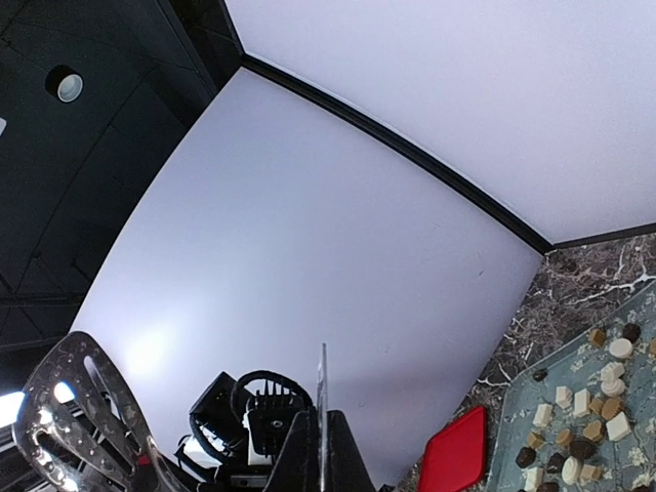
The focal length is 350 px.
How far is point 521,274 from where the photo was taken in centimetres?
77.8

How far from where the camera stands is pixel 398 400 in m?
0.752

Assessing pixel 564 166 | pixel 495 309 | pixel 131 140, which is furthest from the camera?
pixel 131 140

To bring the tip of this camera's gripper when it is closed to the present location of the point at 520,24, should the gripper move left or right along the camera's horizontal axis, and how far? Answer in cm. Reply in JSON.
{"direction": "right", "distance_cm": 24.9}

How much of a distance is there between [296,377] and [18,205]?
2767 mm

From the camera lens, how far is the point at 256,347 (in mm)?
775

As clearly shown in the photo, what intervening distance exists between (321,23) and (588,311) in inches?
27.91

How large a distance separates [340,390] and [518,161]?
24.30 inches

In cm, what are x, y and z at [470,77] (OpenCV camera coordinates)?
(24.2, -26.7, 47.6)

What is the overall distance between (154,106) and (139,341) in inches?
108.43

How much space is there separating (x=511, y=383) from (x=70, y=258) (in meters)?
3.715

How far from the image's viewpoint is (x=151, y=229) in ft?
2.668

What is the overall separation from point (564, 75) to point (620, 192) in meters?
0.240

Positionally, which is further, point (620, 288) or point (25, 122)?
point (25, 122)

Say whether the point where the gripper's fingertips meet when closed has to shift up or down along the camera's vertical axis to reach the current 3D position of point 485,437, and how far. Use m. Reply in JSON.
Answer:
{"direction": "down", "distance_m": 0.295}

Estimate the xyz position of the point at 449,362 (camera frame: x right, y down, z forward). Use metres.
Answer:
(0.309, 0.272, 0.758)

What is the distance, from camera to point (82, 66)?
1903mm

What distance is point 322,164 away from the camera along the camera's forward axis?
2.710 feet

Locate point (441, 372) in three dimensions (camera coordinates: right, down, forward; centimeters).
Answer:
(28.9, 29.6, 75.6)

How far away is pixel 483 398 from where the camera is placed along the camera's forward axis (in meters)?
0.630

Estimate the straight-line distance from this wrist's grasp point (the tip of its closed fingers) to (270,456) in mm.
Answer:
190

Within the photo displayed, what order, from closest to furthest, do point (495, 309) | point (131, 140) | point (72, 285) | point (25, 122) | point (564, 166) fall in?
point (564, 166)
point (495, 309)
point (25, 122)
point (131, 140)
point (72, 285)

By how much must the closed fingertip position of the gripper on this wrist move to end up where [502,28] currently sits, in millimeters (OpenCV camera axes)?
(237, -333, 255)

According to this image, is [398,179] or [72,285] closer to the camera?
[398,179]

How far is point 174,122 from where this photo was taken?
317.9 centimetres

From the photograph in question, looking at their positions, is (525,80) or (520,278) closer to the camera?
(525,80)

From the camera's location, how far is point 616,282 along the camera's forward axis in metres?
0.433
